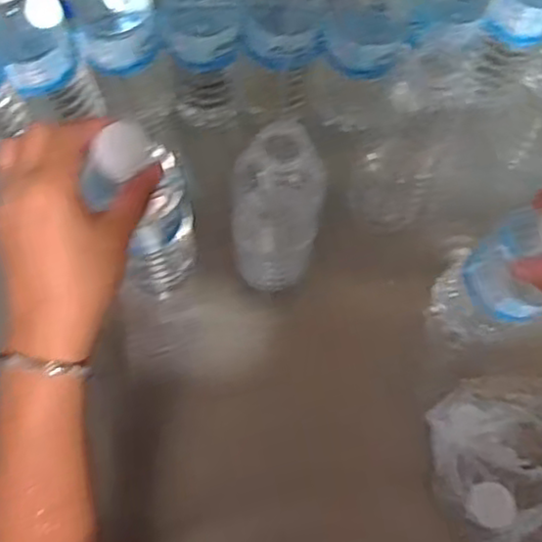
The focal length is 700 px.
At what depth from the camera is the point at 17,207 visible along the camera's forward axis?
364 mm

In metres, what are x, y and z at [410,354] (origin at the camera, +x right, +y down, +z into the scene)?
(0.134, 0.079, 0.726)

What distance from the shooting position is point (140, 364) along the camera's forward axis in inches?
28.27

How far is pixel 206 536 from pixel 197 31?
0.42 meters

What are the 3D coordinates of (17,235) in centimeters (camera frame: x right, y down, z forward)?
(-13.7, -2.0, 36.5)

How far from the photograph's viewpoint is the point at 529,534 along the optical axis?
1.733 ft

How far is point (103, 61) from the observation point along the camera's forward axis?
1.737 ft

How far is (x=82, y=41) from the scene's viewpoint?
0.51 m

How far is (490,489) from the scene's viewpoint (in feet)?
1.77

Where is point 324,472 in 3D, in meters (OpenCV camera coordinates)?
(0.045, 0.180, 0.670)

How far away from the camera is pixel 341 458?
2.222 ft

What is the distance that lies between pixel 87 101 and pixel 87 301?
0.26 metres

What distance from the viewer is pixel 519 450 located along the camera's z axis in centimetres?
55.3

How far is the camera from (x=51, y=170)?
0.36 meters
